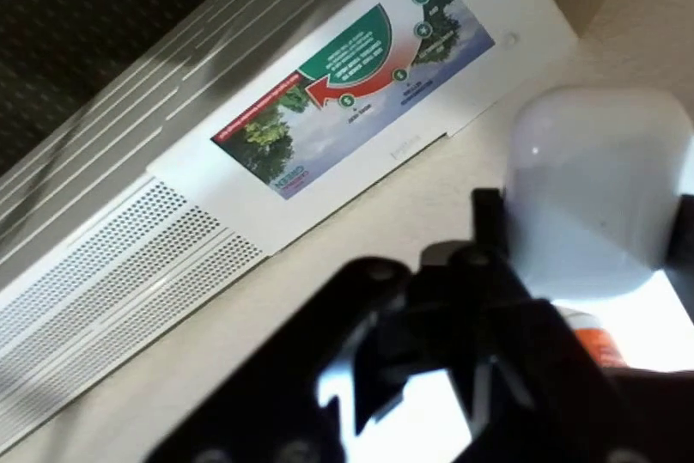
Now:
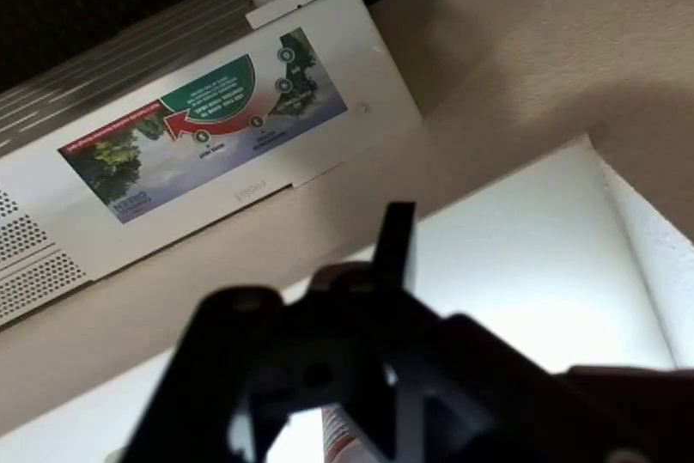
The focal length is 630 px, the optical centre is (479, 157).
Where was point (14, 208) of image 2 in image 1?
[183, 201]
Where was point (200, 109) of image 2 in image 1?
[340, 72]
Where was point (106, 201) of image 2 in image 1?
[267, 180]
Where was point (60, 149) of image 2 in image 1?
[212, 138]
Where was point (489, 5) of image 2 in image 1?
out of view
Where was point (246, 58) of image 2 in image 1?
[378, 8]
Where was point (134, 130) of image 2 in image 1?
[279, 107]
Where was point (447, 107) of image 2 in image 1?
[603, 19]
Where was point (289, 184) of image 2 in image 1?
[443, 134]
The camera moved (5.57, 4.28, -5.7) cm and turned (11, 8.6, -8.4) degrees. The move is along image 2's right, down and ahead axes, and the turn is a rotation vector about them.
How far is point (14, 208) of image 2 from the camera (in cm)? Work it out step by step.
In image 1: (183, 201)
Lens distortion: small
With the camera's turn undone = (183, 201) rotated by (-11, -8.6, 8.4) degrees = (34, 278)
Shift in y = 278 - 208 = 70 px
Pixels from centre = 278 - 157 = 121 px
Depth = (focal length * move down - pixels from centre * move ahead) / shift = (630 * 4.28 - 121 * (-5.7)) / 70 = (2696.4 - (-689.7)) / 70 = 3386.1 / 70 = 48.4 cm
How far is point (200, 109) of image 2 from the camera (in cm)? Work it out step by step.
In image 1: (340, 72)
Lens distortion: small
With the camera's turn undone = (340, 72) rotated by (-11, -8.6, 8.4) degrees = (245, 165)
Shift in y = 165 - 109 = 56 px
Pixels from centre = 165 - 157 = 8 px
Depth = (focal length * move down - pixels from centre * move ahead) / shift = (630 * 4.28 - 8 * (-5.7)) / 56 = (2696.4 - (-45.6)) / 56 = 2742 / 56 = 49.0 cm
